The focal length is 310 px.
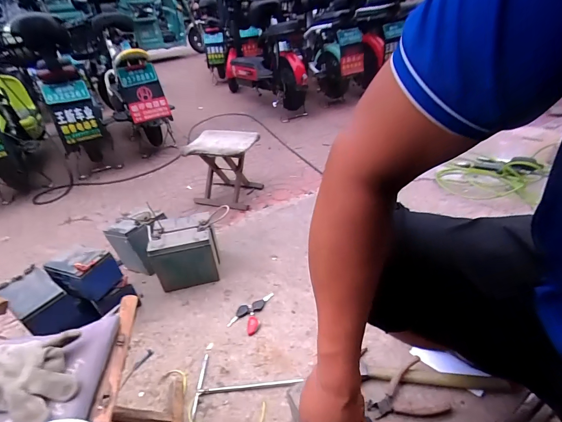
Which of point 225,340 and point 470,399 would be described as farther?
point 225,340

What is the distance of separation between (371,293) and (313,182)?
48.88 inches

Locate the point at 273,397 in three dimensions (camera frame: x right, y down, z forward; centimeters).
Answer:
(-1.7, 40.3, 66.9)

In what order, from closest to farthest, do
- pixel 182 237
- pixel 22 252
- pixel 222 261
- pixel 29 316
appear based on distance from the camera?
pixel 29 316
pixel 182 237
pixel 222 261
pixel 22 252

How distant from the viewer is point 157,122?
1.716 m

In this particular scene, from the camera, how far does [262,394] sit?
26.64 inches

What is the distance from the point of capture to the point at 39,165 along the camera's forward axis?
166.8 cm

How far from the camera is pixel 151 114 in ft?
5.441

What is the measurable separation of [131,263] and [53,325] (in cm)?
35.1

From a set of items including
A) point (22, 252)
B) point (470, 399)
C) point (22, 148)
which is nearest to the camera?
point (470, 399)

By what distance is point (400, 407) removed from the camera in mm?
612

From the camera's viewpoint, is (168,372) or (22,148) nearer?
(168,372)

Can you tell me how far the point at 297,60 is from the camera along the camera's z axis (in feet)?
7.235

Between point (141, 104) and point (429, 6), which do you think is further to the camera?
point (141, 104)

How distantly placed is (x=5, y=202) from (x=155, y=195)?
0.794 metres

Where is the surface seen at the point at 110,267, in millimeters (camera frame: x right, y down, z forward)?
(-474, 157, 860)

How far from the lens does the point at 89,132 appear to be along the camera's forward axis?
151.2 cm

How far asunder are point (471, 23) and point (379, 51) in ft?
9.062

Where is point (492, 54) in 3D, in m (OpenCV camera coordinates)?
(0.125, -0.093, 0.183)

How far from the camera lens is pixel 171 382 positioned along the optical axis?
0.726 m

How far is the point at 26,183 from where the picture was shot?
1.569m

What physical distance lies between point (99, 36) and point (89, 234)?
1.528 m

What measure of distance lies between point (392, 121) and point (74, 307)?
861mm
